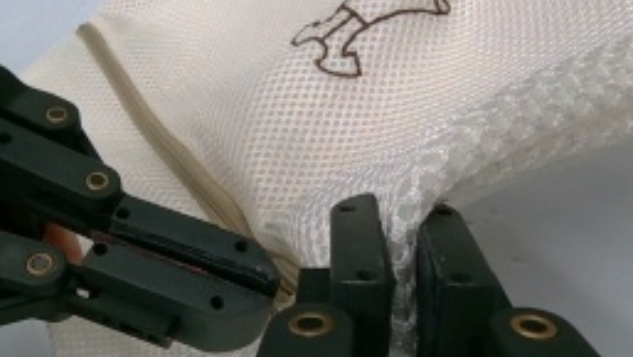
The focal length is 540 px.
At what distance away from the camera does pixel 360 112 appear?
0.22 metres

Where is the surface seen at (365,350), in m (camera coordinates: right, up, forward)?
(0.008, -0.026, 0.080)

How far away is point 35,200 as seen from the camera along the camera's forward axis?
14.3 centimetres

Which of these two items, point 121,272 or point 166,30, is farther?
point 166,30

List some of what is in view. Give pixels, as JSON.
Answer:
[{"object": "mesh bag", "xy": [513, 75]}]

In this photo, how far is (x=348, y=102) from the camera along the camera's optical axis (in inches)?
8.81

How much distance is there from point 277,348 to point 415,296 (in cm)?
3.5

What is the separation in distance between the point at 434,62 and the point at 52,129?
0.15 meters

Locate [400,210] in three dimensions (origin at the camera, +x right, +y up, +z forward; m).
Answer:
(0.017, -0.007, 0.110)

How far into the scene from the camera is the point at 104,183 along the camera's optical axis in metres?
0.14

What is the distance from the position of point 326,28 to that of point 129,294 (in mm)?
169

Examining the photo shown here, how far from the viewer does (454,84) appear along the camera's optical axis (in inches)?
8.45

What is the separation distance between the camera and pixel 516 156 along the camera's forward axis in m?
0.12

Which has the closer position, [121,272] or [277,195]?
[121,272]

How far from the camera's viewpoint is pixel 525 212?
7.51 inches

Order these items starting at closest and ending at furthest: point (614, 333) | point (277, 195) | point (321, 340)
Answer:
point (321, 340) → point (614, 333) → point (277, 195)

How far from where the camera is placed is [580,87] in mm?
120

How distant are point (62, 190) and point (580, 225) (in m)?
0.16
